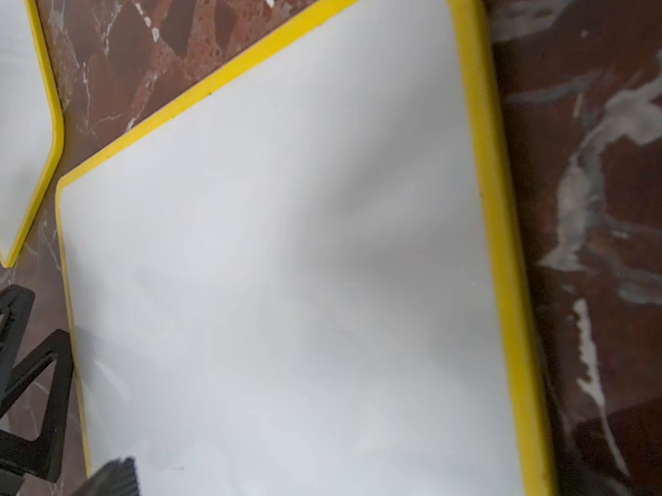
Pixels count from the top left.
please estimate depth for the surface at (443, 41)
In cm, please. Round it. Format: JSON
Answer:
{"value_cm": 10}
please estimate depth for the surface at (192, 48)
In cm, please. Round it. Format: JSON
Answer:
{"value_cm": 18}
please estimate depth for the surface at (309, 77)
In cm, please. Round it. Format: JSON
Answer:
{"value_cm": 13}
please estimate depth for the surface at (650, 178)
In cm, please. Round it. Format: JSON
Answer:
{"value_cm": 8}
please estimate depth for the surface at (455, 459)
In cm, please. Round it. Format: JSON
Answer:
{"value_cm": 11}
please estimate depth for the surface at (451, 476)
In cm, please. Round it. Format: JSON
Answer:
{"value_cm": 12}
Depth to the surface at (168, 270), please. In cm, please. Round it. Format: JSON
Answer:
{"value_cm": 21}
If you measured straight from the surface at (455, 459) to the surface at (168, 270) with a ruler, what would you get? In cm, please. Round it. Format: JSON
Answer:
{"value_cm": 14}
